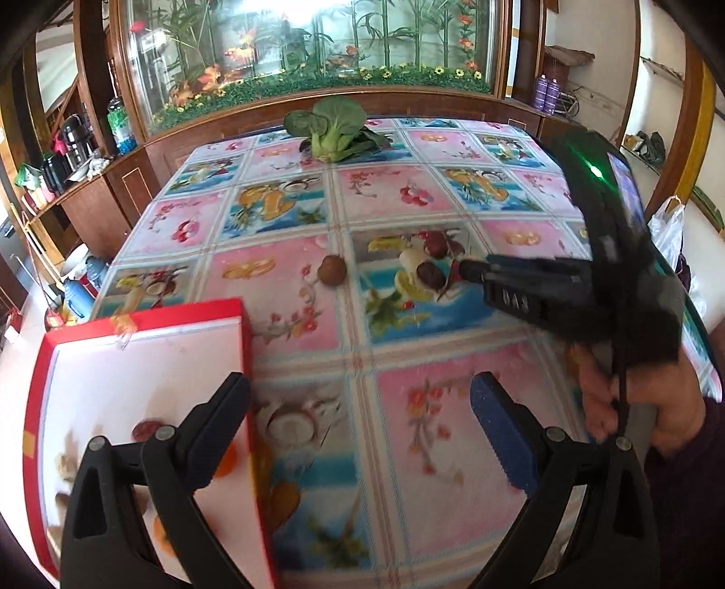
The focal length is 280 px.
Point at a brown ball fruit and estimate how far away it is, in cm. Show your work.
Location: (333, 268)
Opposite edges: (325, 285), (341, 257)
Span in the image = sqrt((341 - 325)**2 + (285 - 257)**2) = 32 px
True span ~ 2.5 cm
Distance = focal length * true span / span in the image = 280 * 2.5 / 32 = 21.9 cm
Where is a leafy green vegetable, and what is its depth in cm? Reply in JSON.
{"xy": [335, 132], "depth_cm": 34.4}
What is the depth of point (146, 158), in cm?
90.4
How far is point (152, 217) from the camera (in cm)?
30.9
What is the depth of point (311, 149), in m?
0.362
